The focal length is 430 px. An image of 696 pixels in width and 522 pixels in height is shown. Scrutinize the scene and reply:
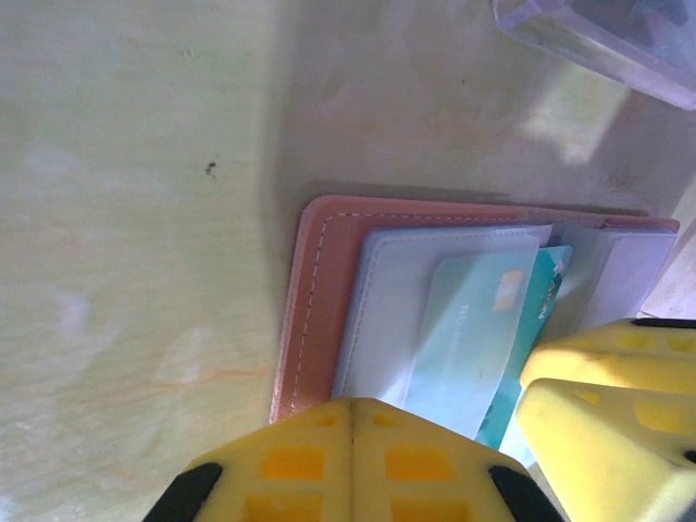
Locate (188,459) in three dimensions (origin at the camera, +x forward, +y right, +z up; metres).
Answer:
(0.084, -0.031, -0.039)

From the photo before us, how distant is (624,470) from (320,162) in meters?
0.088

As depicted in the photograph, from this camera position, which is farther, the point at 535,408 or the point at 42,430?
the point at 535,408

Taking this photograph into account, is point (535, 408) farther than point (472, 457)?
Yes

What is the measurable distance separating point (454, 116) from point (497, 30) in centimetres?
1.8

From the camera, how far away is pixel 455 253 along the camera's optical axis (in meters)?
0.092

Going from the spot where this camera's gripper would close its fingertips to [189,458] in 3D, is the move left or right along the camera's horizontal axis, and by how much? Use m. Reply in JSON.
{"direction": "left", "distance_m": 0.032}

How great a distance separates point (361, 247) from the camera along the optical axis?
0.081m

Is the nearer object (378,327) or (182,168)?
(182,168)

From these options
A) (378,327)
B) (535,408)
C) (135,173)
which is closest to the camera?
(135,173)

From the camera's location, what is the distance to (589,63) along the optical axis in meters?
0.102

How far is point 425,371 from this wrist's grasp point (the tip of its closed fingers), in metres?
0.019

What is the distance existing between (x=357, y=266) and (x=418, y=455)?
0.113 feet

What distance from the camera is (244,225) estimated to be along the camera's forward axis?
2.76 inches

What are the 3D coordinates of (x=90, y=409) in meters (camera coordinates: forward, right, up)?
(0.068, -0.041, -0.024)

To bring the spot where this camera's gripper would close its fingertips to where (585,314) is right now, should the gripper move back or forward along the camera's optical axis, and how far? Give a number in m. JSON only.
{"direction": "forward", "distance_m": 0.040}

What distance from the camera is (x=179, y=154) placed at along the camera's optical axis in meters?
0.060

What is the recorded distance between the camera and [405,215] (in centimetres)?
8.5

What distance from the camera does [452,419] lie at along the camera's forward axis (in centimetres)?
11.9

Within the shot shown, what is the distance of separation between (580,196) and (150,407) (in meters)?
0.123

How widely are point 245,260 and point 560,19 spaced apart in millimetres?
81

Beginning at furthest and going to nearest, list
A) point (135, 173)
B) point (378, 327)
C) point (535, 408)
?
point (535, 408) > point (378, 327) > point (135, 173)

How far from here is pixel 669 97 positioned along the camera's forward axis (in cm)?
12.8

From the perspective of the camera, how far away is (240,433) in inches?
3.50

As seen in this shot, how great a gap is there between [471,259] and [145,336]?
0.221 ft

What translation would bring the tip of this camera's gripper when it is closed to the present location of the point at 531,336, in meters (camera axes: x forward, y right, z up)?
(0.031, 0.053, 0.007)

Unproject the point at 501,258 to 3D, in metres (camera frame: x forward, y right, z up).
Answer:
(0.102, 0.037, 0.001)
